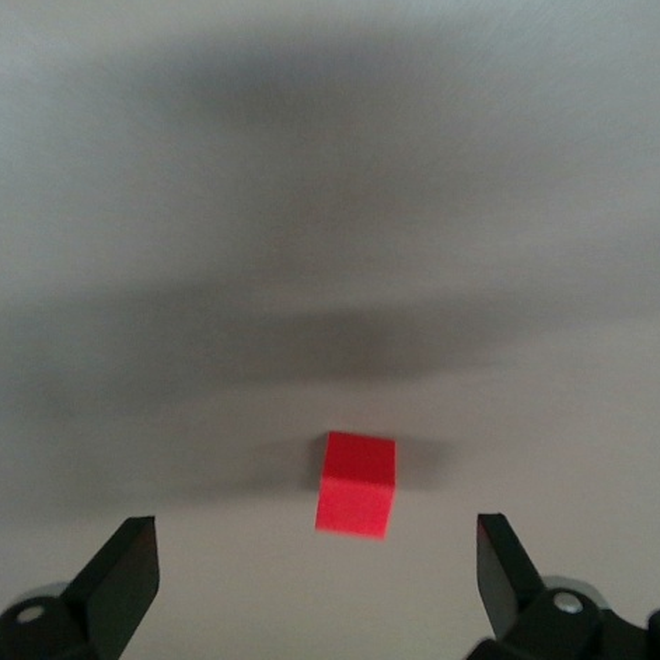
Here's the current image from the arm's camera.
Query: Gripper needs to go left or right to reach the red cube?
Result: Right.
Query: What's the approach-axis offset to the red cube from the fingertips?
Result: 9 cm.
